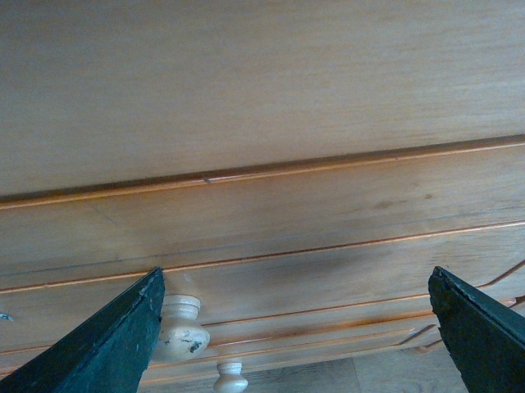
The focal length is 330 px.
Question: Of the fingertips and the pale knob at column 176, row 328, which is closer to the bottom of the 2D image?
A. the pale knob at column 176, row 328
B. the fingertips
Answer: A

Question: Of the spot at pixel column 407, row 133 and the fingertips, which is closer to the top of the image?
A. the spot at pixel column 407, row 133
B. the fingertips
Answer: A

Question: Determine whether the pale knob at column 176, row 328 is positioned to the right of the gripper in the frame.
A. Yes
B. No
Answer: B

